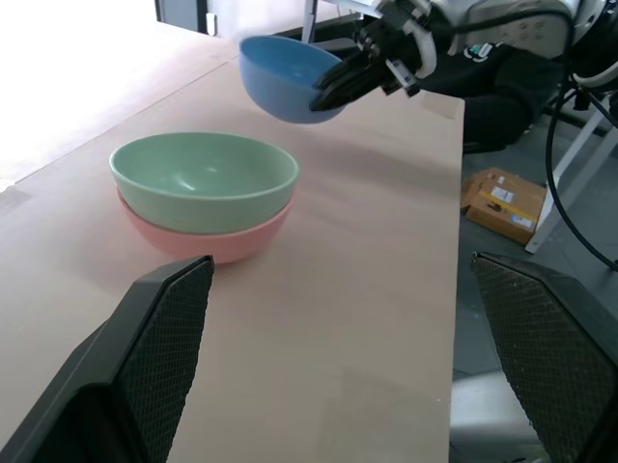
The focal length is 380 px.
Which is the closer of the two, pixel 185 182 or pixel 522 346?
pixel 522 346

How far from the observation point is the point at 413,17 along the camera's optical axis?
0.317 meters

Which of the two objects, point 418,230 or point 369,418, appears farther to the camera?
point 418,230

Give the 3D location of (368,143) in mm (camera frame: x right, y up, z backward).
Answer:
(75, 113, -479)

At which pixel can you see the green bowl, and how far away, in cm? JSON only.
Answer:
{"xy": [204, 179], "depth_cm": 32.5}

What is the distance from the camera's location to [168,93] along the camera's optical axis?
0.516m

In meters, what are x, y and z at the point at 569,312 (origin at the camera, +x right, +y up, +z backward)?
(0.046, -0.014, -0.067)

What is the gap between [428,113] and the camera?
0.590 m

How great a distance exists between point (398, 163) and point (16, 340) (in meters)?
0.392

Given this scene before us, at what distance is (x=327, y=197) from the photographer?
1.247ft

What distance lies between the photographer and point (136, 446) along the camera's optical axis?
6.2cm

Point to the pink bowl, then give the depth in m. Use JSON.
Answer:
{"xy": [208, 238], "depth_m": 0.245}

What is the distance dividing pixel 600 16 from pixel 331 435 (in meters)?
0.395

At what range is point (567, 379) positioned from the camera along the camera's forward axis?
0.217 feet

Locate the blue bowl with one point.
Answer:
(287, 76)

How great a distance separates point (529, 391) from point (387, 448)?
0.515 ft

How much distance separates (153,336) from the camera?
66 millimetres

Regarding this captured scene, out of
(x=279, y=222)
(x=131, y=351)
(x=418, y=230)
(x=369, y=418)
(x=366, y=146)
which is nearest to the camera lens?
(x=131, y=351)

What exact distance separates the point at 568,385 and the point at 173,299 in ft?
0.243

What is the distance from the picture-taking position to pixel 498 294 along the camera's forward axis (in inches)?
3.49
